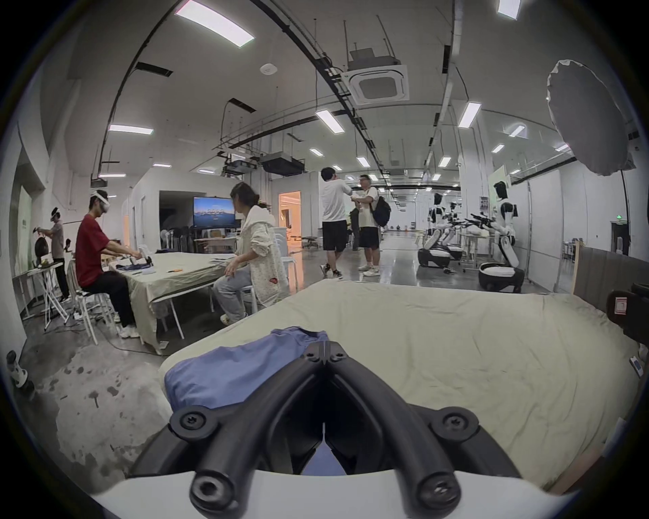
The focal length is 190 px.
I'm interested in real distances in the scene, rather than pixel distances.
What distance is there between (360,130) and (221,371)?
20.156ft

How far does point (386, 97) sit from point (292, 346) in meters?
4.045

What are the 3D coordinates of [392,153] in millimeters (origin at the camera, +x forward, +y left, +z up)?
(8072, -3315, 5234)

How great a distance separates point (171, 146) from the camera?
564.6 cm

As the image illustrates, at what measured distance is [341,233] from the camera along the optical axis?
2.737m

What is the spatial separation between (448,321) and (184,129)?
928.2cm

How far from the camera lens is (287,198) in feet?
26.352

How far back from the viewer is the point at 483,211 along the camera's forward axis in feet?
14.567

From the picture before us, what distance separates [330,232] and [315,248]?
14.731ft

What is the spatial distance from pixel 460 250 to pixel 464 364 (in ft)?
16.487

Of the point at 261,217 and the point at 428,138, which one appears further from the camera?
the point at 428,138

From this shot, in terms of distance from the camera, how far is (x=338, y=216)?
8.729 ft

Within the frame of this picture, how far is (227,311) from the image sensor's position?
4.058 ft

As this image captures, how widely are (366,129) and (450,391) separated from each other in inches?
362.45

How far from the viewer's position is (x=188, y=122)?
4740mm

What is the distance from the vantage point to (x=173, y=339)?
116.0 centimetres

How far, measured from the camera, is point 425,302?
0.853m

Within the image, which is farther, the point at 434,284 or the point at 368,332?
the point at 434,284

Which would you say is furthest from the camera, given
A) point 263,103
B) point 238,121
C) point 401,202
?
point 401,202

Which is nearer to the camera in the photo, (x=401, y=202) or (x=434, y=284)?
(x=434, y=284)

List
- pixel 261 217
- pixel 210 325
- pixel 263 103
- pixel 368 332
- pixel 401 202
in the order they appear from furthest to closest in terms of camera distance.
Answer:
pixel 401 202
pixel 263 103
pixel 210 325
pixel 261 217
pixel 368 332

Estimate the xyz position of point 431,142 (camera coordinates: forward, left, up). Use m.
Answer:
(6.388, -4.555, 5.053)

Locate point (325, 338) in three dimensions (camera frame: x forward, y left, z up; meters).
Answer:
(0.561, -0.003, -0.241)
